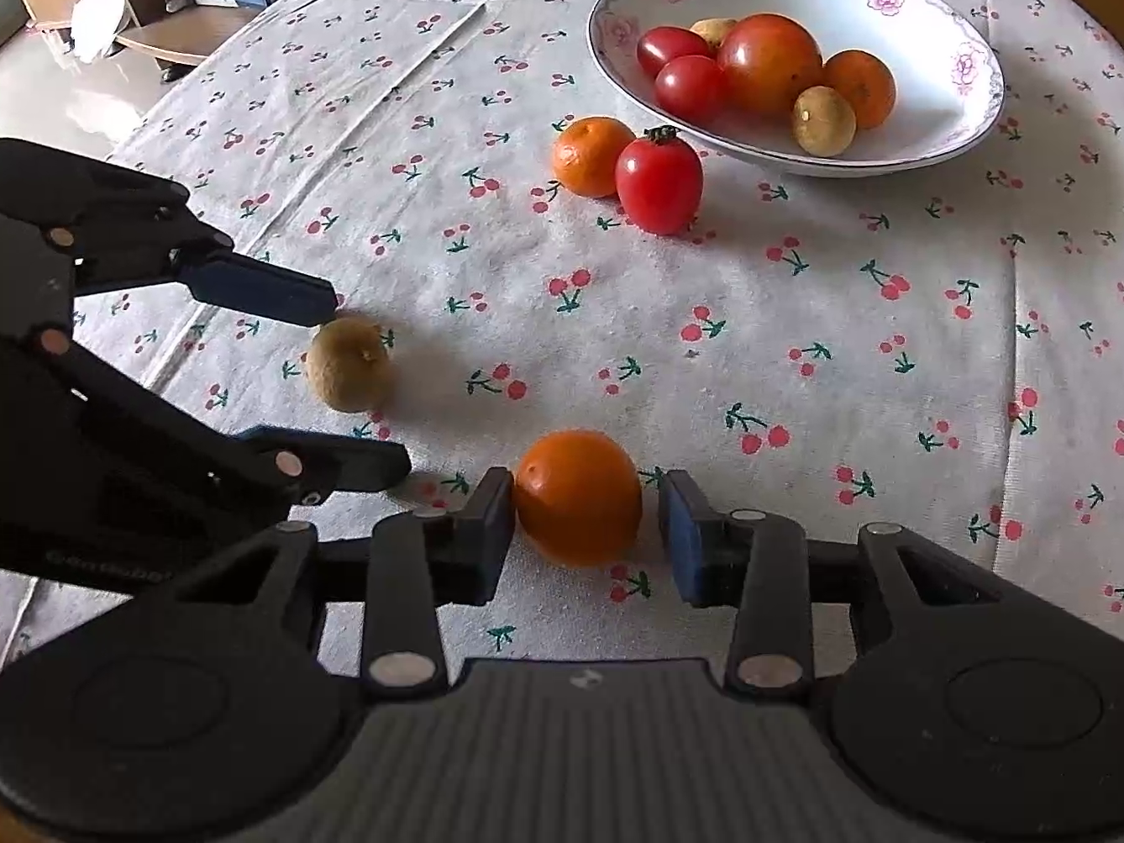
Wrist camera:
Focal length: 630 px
(1) Suppose the brown fruit at (350, 376) and the red tomato at (659, 181) swapped spots. In the image, which side of the red tomato at (659, 181) would the brown fruit at (350, 376) then be on: left or right?
Solution: Right
(2) Which side of the orange tangerine at (578, 496), right or left from the camera's view, is farther from the brown fruit at (350, 376) for a hand to reach in?
Solution: Right
(3) In image coordinates where y increases downward, which object has the bigger y value: the brown fruit at (350, 376) or the red tomato at (659, 181)?
Solution: The brown fruit
